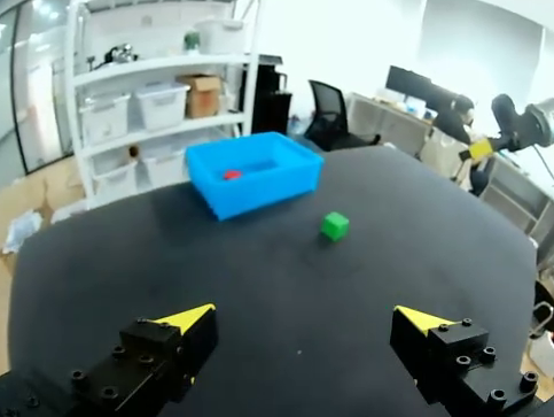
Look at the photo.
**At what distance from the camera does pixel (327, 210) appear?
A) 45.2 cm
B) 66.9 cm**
A

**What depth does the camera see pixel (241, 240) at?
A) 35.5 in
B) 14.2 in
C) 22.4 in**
B

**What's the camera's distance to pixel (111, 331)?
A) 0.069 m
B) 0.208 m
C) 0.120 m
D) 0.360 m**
B

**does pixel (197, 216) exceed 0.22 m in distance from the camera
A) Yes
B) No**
A

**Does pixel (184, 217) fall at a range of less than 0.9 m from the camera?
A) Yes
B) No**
A

